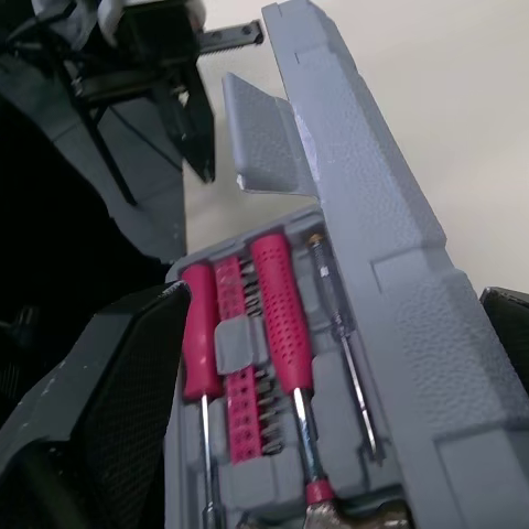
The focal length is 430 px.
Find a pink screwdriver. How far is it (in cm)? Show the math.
Pixel: (287, 327)
Endpoints: (268, 235), (321, 502)
Apparent size = sqrt((321 - 268)^2 + (502 - 235)^2) = 272 px
True size: about 13.9 cm
Depth = focal length * true size / apparent size = 430 * 13.9 / 272 = 22.0 cm
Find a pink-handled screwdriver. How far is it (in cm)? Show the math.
Pixel: (203, 385)
Endpoints: (184, 397), (222, 395)
Apparent size = sqrt((222 - 184)^2 + (397 - 395)^2) = 38 px
True size: about 2.0 cm
Depth = focal length * true size / apparent size = 430 * 2.0 / 38 = 22.6 cm
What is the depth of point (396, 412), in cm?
6.8
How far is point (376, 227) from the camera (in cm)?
8.4
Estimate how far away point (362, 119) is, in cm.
10.1
